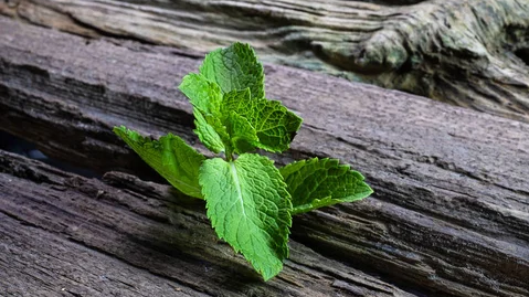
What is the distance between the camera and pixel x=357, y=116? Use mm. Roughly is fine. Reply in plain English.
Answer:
Around 440 millimeters.
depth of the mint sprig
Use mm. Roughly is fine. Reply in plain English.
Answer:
The depth is 369 millimeters.
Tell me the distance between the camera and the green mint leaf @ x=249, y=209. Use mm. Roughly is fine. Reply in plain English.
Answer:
Roughly 357 millimeters from the viewpoint.
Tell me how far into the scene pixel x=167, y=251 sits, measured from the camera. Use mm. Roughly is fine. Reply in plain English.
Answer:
382 millimeters or so.
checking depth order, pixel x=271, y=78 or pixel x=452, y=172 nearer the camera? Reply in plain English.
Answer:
pixel x=452, y=172
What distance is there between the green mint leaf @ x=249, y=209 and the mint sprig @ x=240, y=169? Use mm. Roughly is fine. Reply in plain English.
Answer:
That's roughly 18 millimeters.
